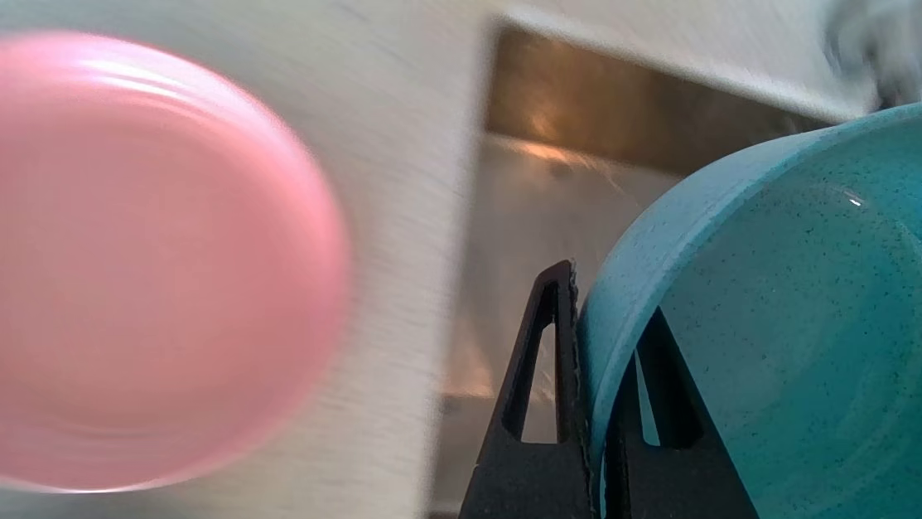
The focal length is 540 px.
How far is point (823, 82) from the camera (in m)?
0.418
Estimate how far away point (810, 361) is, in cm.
15.8
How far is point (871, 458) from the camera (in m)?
0.161
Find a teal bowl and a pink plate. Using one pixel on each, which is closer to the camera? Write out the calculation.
Teal bowl: at (828, 356), depth ≈ 15.9 cm
Pink plate: at (150, 264), depth ≈ 26.8 cm
Compare the depths: 15.9 < 26.8
Closer to the camera: teal bowl
